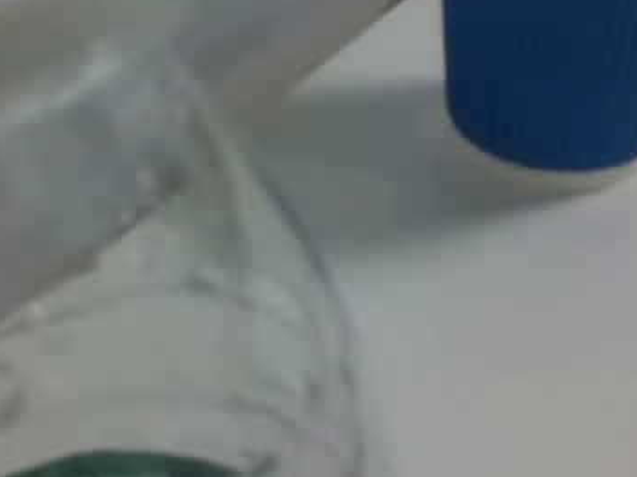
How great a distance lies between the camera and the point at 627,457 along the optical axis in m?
0.210

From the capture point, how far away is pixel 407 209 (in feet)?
0.858

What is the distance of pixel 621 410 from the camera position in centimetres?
21.7

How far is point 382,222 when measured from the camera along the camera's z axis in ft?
0.847

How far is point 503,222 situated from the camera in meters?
0.257

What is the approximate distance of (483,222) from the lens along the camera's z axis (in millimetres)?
257

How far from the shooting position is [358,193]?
0.266 metres

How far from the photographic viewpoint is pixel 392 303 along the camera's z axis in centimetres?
23.8

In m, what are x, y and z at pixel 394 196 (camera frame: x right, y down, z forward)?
(0.018, -0.010, 0.266)

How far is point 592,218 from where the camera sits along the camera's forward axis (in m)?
0.257
